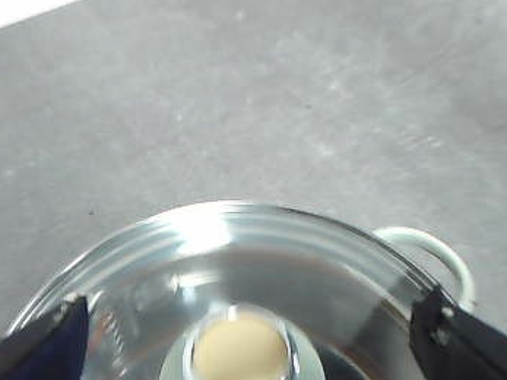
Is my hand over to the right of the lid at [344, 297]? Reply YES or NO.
NO
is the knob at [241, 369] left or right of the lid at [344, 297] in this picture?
left
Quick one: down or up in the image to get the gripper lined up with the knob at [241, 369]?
down
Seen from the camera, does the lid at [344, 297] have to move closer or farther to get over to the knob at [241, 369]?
closer
